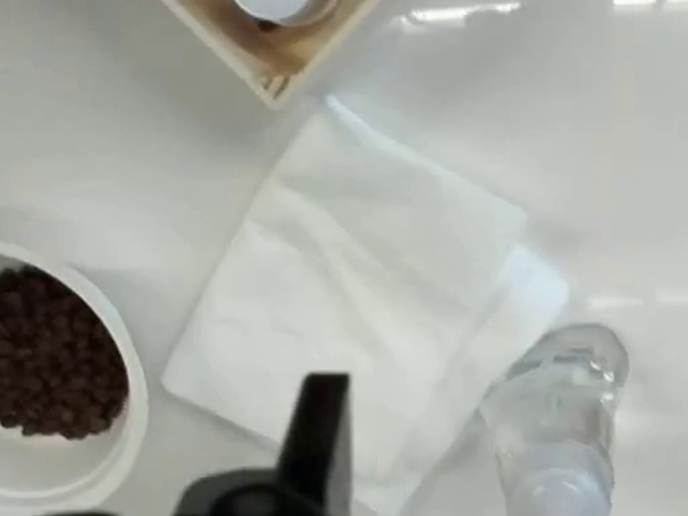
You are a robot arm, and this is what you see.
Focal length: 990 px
**depth check: the surface at (x=394, y=3) vs the surface at (x=202, y=437), which is farther**
The surface at (x=202, y=437), it's more distant.

**The surface at (x=66, y=8) — depth? A rough figure will do.**
I'd say 50 cm.

**distance from the surface at (x=66, y=8) to the surface at (x=394, y=3)? A rough figure will do.**
Best guess: 16 cm.

**For the log: distance between the surface at (x=63, y=57) and the surface at (x=202, y=437)? A rough figure will do.**
Roughly 21 cm.

**Quick one: depth of the surface at (x=445, y=42)? A rough figure will do.**
Roughly 47 cm from the viewpoint.

**How far away from the viewer does the surface at (x=562, y=331) sit? A rough figure will do.**
Approximately 50 cm.

**Estimate the distance between the camera and the surface at (x=63, y=57). A rough figure will do.**
50 cm.

**How far does the camera sit from the surface at (x=393, y=316)? A rough figure will do.**
It's about 50 cm away.

